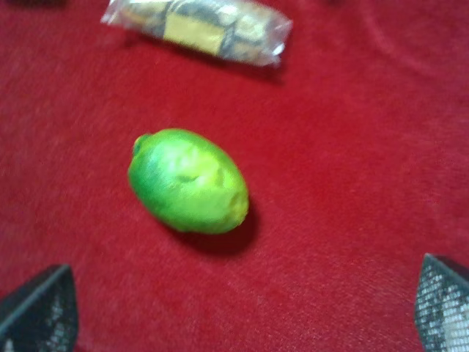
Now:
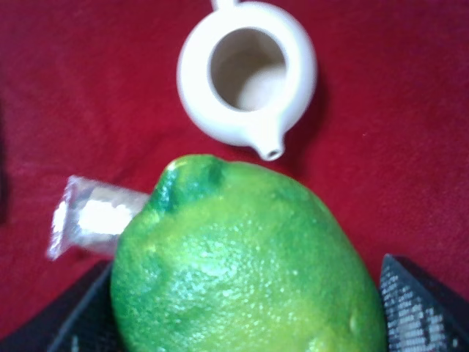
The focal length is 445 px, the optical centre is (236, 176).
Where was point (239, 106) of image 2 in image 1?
out of view
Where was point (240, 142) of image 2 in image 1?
out of view
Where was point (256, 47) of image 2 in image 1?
out of view
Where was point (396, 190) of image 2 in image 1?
[419, 22]
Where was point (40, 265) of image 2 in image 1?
[89, 44]
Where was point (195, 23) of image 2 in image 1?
out of view
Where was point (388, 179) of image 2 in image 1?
[412, 12]
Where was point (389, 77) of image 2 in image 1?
out of view
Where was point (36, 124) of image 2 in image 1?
out of view
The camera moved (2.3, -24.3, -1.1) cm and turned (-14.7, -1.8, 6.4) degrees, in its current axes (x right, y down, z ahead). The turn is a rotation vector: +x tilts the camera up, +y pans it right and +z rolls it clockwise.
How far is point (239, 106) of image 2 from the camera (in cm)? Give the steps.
Match in image 1: out of view, so can't triangulate
Estimated depth ≈ 32.3 cm
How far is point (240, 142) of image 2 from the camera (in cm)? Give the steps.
Match in image 1: out of view, so can't triangulate
Estimated depth ≈ 28.2 cm
